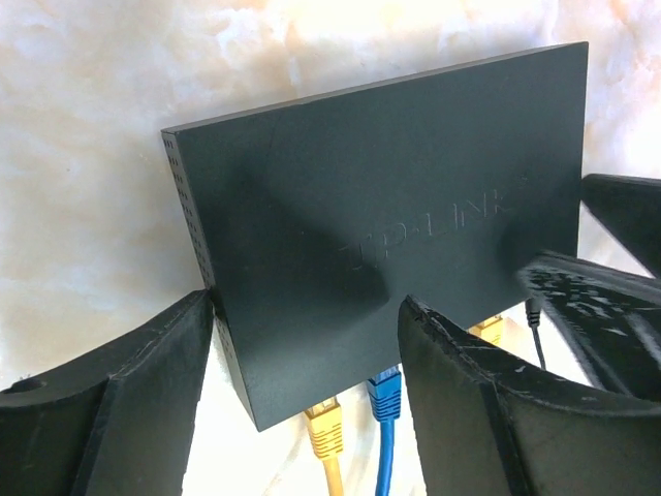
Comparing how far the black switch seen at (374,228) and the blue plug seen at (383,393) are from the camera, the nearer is the black switch.
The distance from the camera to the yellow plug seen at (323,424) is 17.0 centimetres.
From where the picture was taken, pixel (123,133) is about 12.6 centimetres away.
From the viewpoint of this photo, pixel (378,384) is 17.9 centimetres away.
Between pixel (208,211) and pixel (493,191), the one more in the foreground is pixel (208,211).
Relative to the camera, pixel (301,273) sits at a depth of 13.7 centimetres.
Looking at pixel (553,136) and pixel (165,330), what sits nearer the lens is pixel (165,330).
